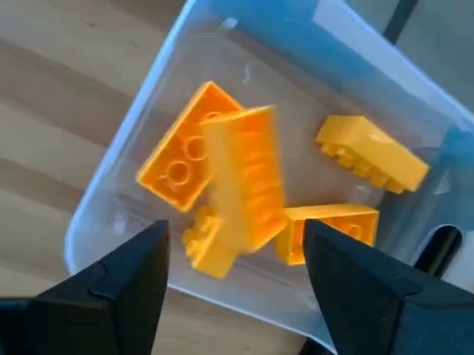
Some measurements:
> Suppose the yellow block located at <354, 141> is rotated so it points at the orange block located at <174, 174>. Does it then point right or left in the camera's view?
left
> If a wiper moved rightward across the whole photo, which would it pass later, the yellow block located at <354, 141> or the orange block located at <174, 174>?
the yellow block
